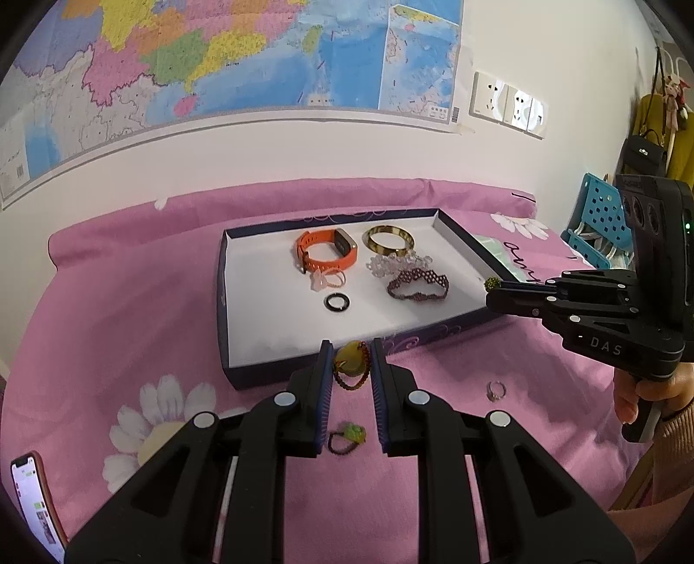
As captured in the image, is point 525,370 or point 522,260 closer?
point 525,370

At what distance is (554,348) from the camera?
0.723 ft

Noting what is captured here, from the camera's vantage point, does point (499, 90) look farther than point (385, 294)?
Yes

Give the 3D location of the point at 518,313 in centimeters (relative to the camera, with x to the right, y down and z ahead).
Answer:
(11.4, 2.2, 15.2)

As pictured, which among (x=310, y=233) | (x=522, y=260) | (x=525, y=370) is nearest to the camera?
(x=525, y=370)

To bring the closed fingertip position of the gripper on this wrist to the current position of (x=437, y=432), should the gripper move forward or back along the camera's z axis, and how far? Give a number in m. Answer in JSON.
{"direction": "back", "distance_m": 0.071}

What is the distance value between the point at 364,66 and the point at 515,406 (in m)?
0.441

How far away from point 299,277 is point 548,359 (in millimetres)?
277

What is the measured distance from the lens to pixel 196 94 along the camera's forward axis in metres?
0.245

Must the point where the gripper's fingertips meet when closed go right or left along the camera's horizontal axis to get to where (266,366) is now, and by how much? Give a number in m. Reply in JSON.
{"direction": "left", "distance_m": 0.054}

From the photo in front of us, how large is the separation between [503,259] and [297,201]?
12.33 inches

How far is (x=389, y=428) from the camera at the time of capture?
0.066 m

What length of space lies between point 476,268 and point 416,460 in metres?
0.247

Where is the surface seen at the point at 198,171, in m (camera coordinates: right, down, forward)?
(-0.217, -0.156, 0.317)

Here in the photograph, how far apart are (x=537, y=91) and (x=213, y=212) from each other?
67.2 centimetres

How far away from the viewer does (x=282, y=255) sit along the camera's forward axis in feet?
0.973

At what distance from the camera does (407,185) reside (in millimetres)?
420

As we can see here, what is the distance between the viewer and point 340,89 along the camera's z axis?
0.305m

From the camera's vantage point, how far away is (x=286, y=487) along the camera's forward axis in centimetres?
12.4

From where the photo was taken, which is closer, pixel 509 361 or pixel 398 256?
pixel 509 361

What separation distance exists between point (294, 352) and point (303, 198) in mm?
248

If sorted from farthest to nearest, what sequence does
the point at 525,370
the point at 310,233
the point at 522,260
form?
1. the point at 522,260
2. the point at 310,233
3. the point at 525,370

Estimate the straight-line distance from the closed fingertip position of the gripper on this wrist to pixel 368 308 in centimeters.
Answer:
11.9

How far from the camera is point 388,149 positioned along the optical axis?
387 mm

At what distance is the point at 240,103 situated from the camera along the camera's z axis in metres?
0.278

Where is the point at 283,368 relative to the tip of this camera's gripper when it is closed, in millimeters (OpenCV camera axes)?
(-44, 26, 41)

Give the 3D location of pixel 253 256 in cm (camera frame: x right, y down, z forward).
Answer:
(-10.9, -2.6, 29.0)
